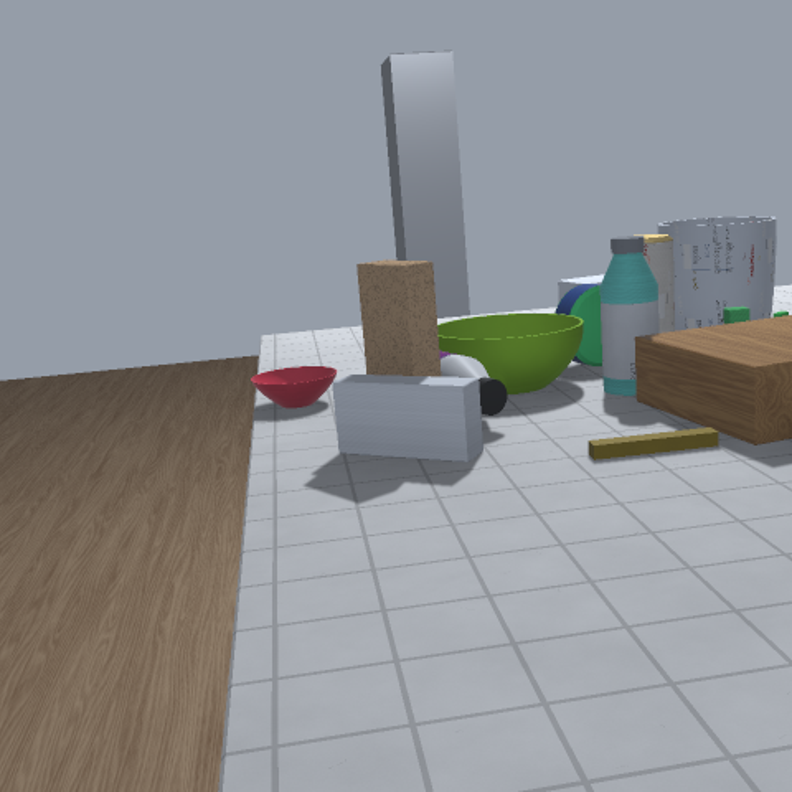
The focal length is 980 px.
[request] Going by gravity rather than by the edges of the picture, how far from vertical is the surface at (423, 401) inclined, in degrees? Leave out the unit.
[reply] 0
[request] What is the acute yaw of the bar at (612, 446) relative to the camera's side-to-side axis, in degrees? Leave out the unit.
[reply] 5
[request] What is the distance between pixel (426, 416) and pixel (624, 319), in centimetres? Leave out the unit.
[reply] 24.3
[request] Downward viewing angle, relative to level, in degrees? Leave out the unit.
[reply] 13
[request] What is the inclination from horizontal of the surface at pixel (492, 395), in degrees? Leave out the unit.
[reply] 90
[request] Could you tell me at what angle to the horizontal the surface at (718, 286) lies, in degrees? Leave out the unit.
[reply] 87
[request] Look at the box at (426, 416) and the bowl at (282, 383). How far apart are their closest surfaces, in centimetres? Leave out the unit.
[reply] 13.5
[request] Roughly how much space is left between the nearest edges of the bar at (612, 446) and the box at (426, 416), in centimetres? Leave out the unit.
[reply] 8.1
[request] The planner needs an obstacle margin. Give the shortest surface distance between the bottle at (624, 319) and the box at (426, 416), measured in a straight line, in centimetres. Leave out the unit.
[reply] 20.2
